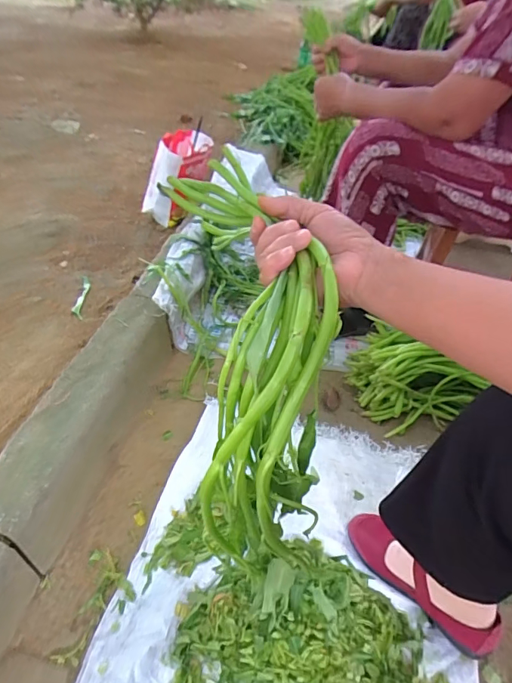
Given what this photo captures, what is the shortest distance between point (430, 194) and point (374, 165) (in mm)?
118

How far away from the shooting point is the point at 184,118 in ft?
5.875

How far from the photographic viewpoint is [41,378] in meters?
0.766

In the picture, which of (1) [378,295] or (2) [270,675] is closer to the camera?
(1) [378,295]

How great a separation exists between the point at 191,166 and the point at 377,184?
1.678ft

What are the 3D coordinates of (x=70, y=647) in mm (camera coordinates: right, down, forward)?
(-246, 406, 579)

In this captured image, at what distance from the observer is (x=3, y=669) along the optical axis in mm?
550

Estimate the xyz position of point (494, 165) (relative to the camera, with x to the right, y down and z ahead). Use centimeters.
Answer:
(40.0, -29.6, 73.2)

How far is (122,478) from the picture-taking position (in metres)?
0.761

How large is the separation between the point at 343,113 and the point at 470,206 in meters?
0.335

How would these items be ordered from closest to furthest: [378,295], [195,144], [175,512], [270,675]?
1. [378,295]
2. [270,675]
3. [175,512]
4. [195,144]

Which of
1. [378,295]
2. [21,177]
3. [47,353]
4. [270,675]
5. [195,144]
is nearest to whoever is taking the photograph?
[378,295]

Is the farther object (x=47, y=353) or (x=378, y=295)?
(x=47, y=353)

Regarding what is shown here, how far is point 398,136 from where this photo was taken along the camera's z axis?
29.33 inches

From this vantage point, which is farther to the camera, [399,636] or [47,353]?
[47,353]

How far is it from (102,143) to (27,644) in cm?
151.0

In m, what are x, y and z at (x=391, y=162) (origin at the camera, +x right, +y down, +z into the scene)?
(0.233, -0.307, 0.750)

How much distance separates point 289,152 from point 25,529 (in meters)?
1.505

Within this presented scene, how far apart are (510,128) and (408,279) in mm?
662

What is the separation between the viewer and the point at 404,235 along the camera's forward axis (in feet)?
4.320

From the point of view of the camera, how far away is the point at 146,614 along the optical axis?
594 mm

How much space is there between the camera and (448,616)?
56.9cm

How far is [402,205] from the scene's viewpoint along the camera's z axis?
79.8 centimetres
